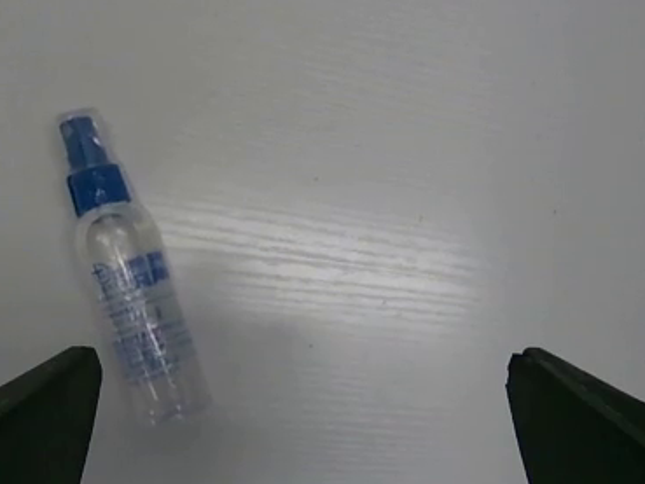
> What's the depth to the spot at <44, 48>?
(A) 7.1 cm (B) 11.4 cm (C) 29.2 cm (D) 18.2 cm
(C) 29.2 cm
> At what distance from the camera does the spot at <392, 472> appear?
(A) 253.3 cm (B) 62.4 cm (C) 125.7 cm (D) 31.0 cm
(D) 31.0 cm
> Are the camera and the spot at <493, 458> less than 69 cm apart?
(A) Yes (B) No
(A) Yes
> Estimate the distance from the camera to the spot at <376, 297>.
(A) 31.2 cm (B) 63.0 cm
(A) 31.2 cm
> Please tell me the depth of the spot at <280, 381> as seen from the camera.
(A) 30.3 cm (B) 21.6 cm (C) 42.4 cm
(A) 30.3 cm
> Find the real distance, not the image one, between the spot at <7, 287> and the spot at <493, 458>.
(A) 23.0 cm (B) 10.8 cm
(A) 23.0 cm
